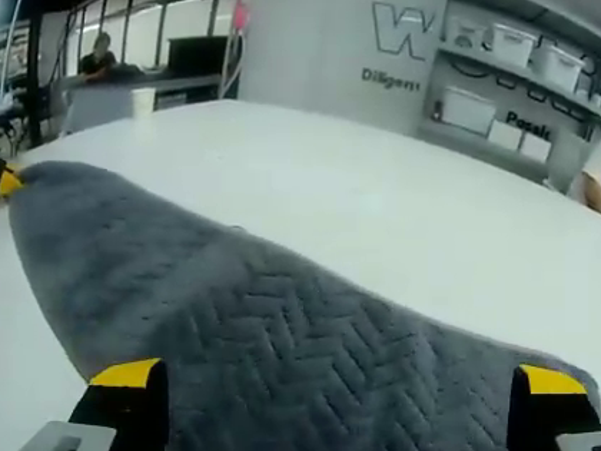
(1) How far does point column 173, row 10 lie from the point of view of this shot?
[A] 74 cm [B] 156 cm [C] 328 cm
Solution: [C] 328 cm
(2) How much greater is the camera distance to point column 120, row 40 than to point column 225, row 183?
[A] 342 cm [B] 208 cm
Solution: [A] 342 cm
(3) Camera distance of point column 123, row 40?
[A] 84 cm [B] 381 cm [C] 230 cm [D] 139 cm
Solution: [B] 381 cm
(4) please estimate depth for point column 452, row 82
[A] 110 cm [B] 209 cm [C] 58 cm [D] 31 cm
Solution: [B] 209 cm
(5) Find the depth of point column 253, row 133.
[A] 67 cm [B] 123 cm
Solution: [A] 67 cm
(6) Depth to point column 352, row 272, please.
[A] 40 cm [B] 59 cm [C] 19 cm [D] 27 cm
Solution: [D] 27 cm
